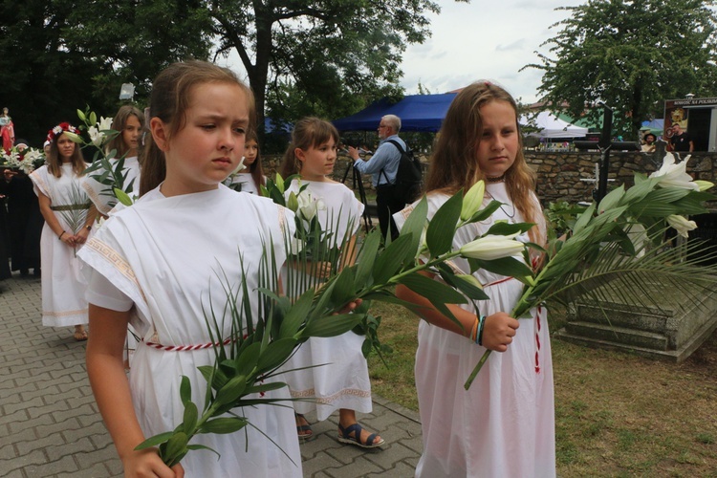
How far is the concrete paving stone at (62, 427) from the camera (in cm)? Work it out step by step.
Edges: (37, 434), (81, 427)
Physical size ≈ 30.9 cm
Apparent size = √((81 − 37)² + (434 − 427)²) = 45 px
Focal length ≈ 640 px
Depth = focal length × physical size / apparent size = 640 × 30.9 / 45 = 439.5 cm
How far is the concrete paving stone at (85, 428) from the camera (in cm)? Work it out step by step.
Edges: (66, 430), (106, 430)
Physical size ≈ 27.5 cm
Apparent size = 106 − 66 = 40 px
Depth = focal length × physical size / apparent size = 640 × 27.5 / 40 = 440.0 cm
